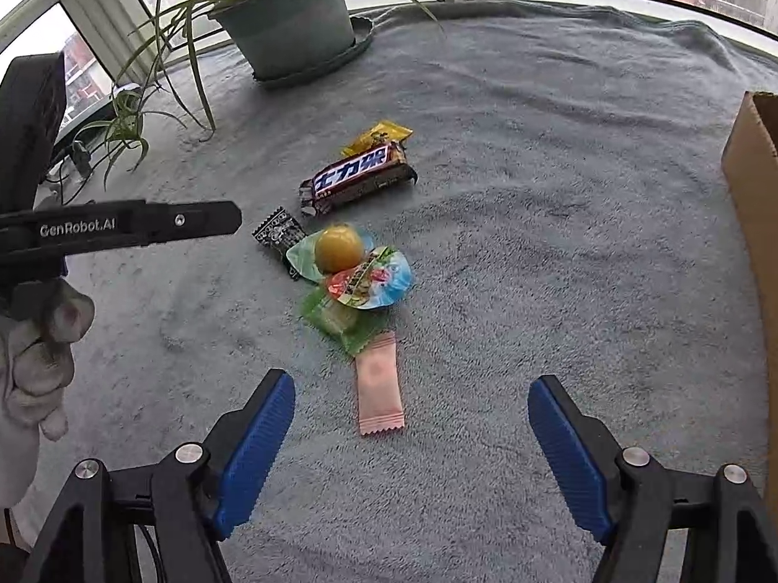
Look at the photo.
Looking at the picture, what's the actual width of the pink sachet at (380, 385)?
0.022 metres
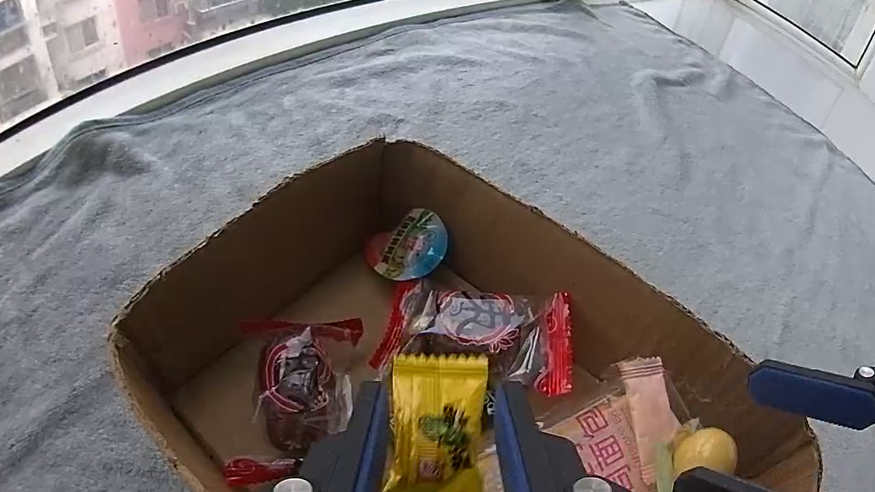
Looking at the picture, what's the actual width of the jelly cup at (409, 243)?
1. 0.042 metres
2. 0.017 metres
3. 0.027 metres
1.
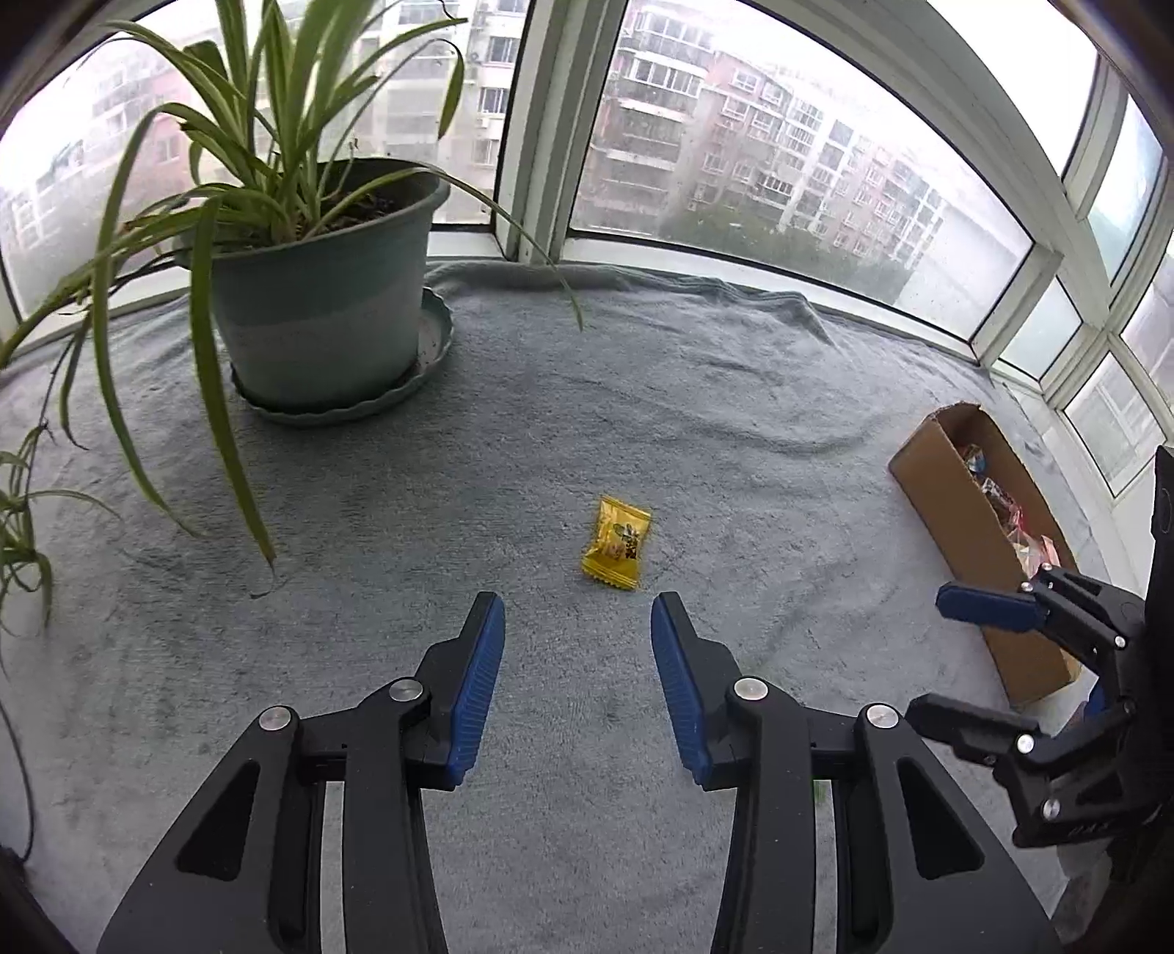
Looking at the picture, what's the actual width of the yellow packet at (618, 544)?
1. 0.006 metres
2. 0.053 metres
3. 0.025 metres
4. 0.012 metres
3.
